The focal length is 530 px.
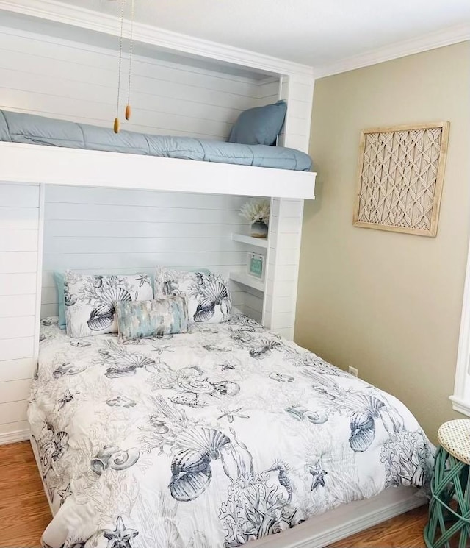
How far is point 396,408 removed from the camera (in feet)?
8.23

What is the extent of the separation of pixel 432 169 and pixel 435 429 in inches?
55.0

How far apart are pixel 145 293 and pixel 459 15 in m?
2.34

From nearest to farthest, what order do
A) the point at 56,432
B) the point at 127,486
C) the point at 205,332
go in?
1. the point at 127,486
2. the point at 56,432
3. the point at 205,332

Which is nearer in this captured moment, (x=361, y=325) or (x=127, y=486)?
(x=127, y=486)

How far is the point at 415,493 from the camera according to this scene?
8.50 feet

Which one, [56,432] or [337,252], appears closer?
[56,432]

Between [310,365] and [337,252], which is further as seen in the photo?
[337,252]

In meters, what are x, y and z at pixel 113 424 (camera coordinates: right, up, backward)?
(-0.49, -0.61, -2.14)

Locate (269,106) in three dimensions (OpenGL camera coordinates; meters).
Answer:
(0.23, 1.12, -3.50)

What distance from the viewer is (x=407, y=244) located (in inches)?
118

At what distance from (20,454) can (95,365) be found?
0.69m

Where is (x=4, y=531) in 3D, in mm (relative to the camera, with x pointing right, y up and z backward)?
(-983, -1098, -2244)

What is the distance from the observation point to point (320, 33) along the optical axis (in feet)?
9.41

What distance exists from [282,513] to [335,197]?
213 centimetres

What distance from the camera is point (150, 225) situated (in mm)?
3709

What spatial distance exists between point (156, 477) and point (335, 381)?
1140mm

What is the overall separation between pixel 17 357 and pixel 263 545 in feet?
5.48

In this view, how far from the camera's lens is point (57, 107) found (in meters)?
3.31

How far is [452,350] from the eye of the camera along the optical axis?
9.00 ft

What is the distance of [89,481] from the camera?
196cm

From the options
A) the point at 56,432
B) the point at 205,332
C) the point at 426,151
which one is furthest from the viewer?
the point at 205,332

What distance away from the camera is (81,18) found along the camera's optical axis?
2.83m
